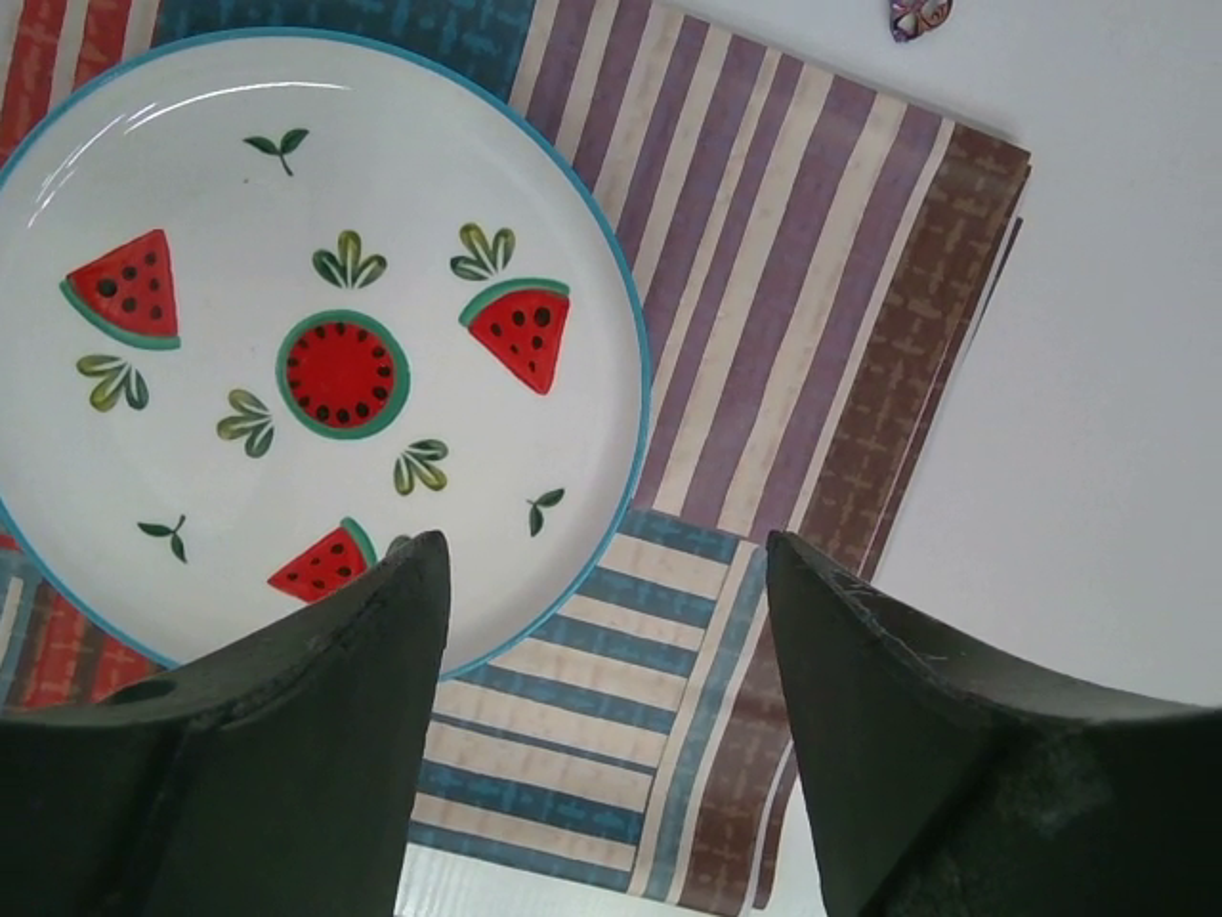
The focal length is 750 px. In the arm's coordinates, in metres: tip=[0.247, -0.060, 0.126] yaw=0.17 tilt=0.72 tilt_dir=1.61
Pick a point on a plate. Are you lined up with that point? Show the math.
Plate: at (319, 310)
Where the gripper would land if lowered vertically: (577, 465)
Gap right in the image ~ -0.081 m
Gap up in the image ~ 0.053 m
Image right, in the arm's axes = (cos(yaw), sin(yaw)) = (cos(0.17), sin(0.17)) = (0.986, 0.169)
Image up, in the arm's axes = (-sin(yaw), cos(yaw)) = (-0.169, 0.986)
Move = gap right * image right + gap up * image up = -0.081 * (0.986, 0.169) + 0.053 * (-0.169, 0.986) = (-0.089, 0.039) m
New position = tip + move = (0.247, -0.060) + (-0.089, 0.039) = (0.158, -0.021) m
Length of the move = sqrt((-0.089)**2 + 0.039**2) = 0.097 m
Lined up (within 0.02 m)? 0.097 >= 0.02, so no
